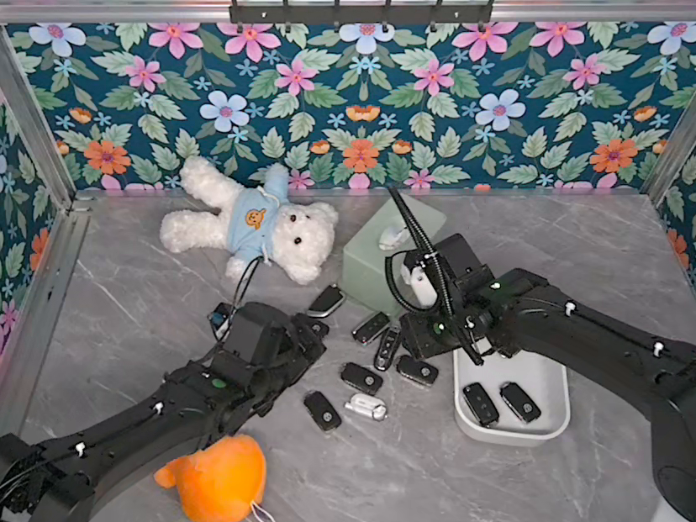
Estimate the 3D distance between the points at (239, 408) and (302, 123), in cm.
62.9
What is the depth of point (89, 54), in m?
1.03
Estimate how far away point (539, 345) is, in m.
0.62
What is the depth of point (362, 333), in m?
1.01
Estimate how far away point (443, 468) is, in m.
0.89
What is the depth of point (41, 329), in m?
1.07
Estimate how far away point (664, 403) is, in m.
0.48
